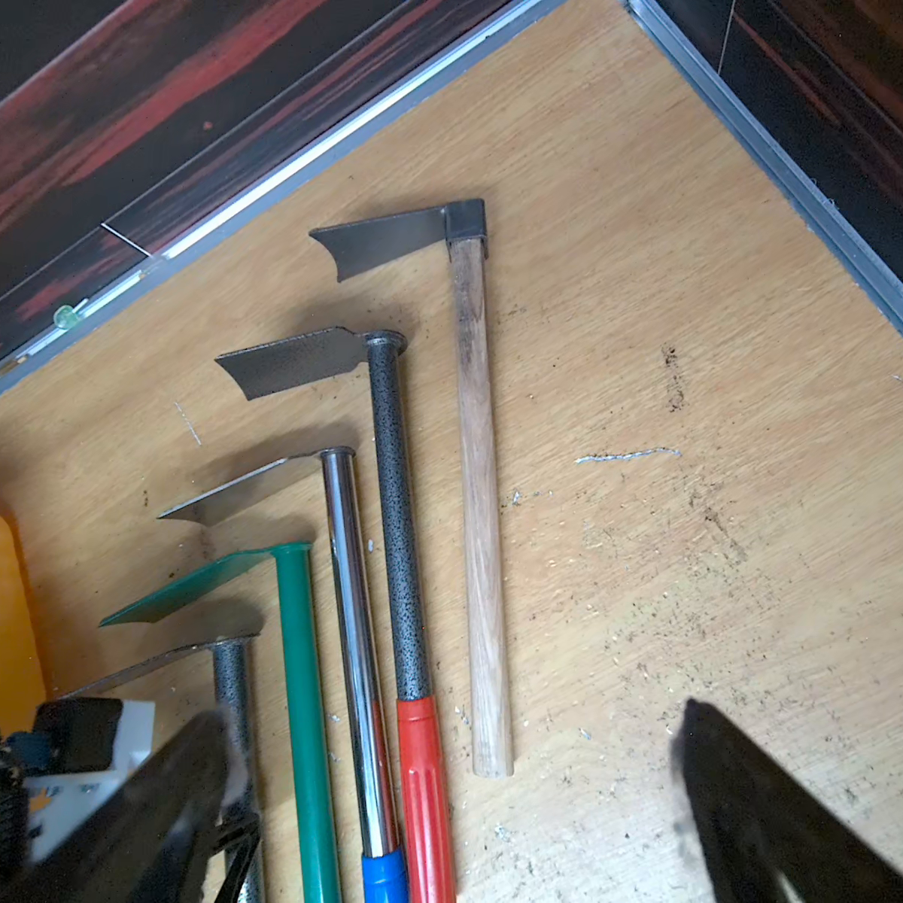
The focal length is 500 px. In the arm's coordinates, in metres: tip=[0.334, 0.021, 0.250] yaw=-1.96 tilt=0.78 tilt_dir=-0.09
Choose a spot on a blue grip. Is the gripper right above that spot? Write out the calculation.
Blue grip: at (384, 873)
Going straight down, the gripper lands at: (550, 642)
Offset right in the picture ~ -0.102 m
Offset up in the picture ~ -0.124 m
Picture right, in the arm's axes = (cos(yaw), sin(yaw)) = (cos(-1.96), sin(-1.96)) = (-0.379, -0.925)
Picture up, in the arm's axes = (-sin(yaw), cos(yaw)) = (0.925, -0.379)
Move = offset right * picture right + offset up * picture up = -0.102 * (-0.379, -0.925) + (-0.124) * (0.925, -0.379) = (-0.076, 0.141) m
Target = tip + move = (0.334, 0.021) + (-0.076, 0.141) = (0.258, 0.162) m
Length of the move = sqrt((-0.076)**2 + 0.141**2) = 0.160 m
Lined up (within 0.02 m)? 0.160 >= 0.02, so no
